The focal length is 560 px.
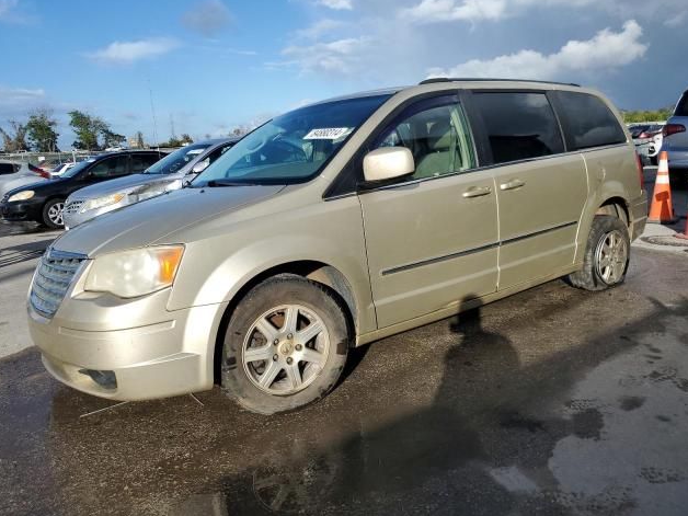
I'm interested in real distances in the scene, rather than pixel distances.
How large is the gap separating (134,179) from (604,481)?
25.7 feet

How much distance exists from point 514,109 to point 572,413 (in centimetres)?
233

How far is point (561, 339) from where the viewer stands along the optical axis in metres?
4.01

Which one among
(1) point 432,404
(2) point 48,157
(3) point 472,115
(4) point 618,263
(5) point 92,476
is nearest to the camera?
(5) point 92,476

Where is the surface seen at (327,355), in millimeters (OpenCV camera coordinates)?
(-96, 551, 3164)

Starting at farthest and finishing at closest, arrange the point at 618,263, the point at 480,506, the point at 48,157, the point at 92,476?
the point at 48,157 > the point at 618,263 > the point at 92,476 > the point at 480,506

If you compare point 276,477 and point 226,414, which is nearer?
point 276,477

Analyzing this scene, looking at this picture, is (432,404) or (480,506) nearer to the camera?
(480,506)

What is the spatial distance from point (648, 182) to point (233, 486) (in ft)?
43.8

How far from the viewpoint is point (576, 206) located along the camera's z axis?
4.51 metres

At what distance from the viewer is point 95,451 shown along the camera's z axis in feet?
9.40

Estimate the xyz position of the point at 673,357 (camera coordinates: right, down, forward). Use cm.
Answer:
(211, 64, 359)

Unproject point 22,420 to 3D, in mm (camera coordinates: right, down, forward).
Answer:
(-1865, 941, 3245)

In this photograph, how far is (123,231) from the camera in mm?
2933

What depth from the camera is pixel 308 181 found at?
3190 mm

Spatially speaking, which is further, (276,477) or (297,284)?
(297,284)

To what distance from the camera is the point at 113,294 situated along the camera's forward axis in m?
2.73

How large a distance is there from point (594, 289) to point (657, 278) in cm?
93

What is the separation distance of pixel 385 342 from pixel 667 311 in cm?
230

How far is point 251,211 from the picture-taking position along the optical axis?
2.96m

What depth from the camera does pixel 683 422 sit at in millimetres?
2811

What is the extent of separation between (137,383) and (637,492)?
226 centimetres

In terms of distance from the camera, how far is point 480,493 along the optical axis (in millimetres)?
2330
